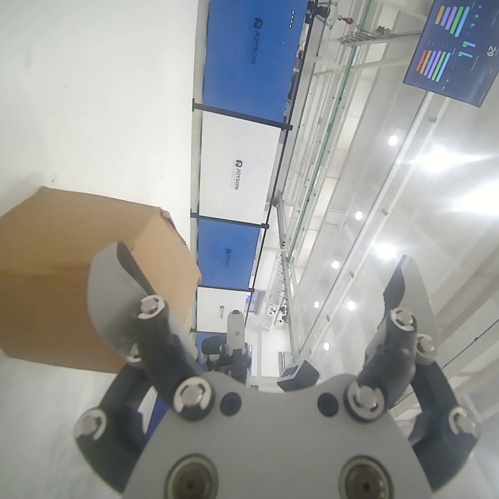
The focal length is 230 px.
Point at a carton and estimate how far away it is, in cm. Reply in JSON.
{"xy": [55, 262], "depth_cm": 10.4}
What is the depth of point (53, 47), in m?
0.129
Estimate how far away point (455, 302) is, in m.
4.385
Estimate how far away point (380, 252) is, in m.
5.210
